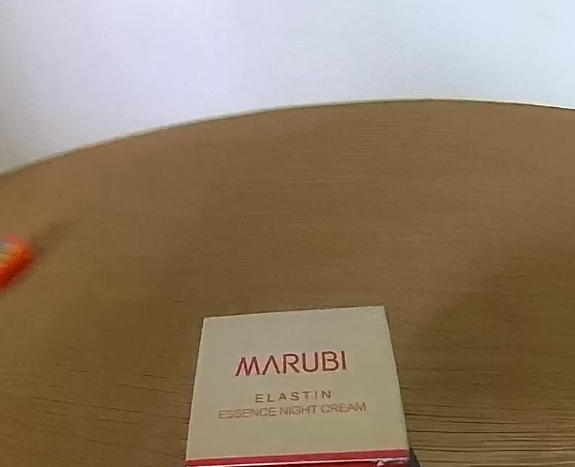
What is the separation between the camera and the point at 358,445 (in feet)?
0.256

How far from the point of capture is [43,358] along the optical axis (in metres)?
0.198

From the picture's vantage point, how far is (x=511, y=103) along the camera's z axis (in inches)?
13.39

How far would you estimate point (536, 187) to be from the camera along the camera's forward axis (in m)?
0.230

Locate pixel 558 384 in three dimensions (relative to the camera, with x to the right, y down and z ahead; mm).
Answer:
(100, 51, 134)

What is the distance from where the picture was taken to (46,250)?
278 millimetres

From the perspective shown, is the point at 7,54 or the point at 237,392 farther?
the point at 7,54

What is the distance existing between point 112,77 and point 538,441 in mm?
497

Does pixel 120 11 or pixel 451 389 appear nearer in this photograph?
pixel 451 389

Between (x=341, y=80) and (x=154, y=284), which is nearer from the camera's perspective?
(x=154, y=284)

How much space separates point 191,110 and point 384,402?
0.427 m

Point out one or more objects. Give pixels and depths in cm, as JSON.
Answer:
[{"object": "table", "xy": [562, 303], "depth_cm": 16.3}, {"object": "cream box", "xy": [299, 393], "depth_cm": 9.0}]

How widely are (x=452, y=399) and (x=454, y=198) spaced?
0.123 m

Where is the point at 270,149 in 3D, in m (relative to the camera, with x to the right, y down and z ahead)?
(-0.012, -0.060, 0.310)

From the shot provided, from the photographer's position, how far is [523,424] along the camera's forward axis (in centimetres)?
12.6

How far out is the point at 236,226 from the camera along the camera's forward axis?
0.798 ft

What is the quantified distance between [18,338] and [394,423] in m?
0.221

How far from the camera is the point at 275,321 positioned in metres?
0.107
